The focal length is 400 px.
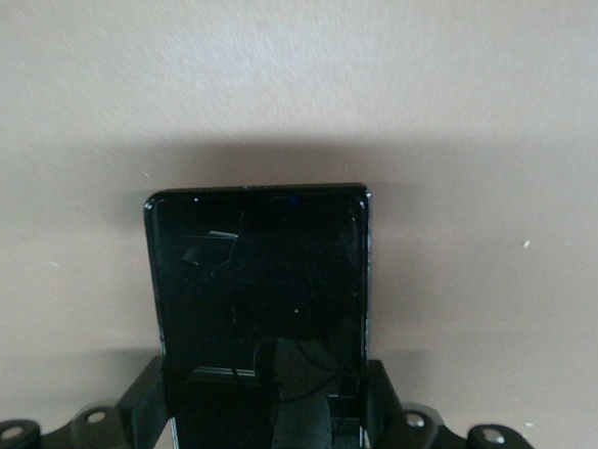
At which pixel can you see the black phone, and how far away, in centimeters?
(258, 281), 12.6 centimeters

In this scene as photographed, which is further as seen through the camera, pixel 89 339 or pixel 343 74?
pixel 89 339

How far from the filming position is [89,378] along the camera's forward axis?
15.3cm

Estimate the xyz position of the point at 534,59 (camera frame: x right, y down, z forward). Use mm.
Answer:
(76, -53, 128)

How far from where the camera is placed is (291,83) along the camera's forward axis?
0.422 ft

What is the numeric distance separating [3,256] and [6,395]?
0.192 ft

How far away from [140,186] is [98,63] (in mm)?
41

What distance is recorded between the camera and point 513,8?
124 millimetres

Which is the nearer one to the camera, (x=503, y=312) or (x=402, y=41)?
(x=402, y=41)

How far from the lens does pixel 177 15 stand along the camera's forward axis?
0.403 feet

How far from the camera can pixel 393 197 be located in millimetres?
138

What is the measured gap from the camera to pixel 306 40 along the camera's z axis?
0.125 meters

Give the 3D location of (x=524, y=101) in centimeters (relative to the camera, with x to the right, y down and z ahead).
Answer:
(7.5, -4.1, 13.1)

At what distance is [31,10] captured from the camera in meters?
0.121

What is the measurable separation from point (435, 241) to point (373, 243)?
0.023 m

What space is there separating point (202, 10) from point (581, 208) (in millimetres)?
145

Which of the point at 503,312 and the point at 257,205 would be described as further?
the point at 503,312

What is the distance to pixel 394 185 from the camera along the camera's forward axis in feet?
0.451
